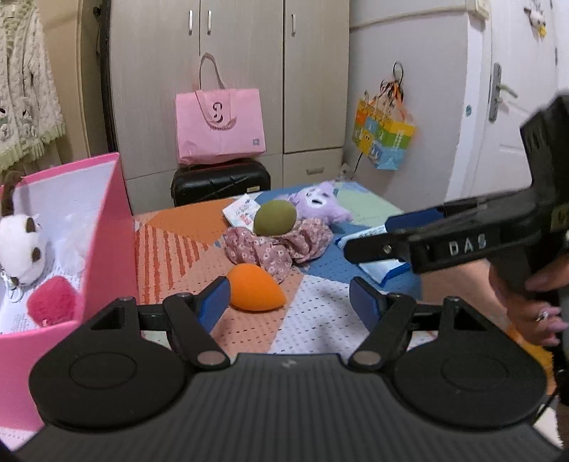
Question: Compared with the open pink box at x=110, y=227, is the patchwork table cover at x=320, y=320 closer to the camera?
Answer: No

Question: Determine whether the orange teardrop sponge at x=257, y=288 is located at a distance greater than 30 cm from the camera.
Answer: No

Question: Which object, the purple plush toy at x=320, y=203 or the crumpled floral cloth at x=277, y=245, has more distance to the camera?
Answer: The purple plush toy is the more distant one.

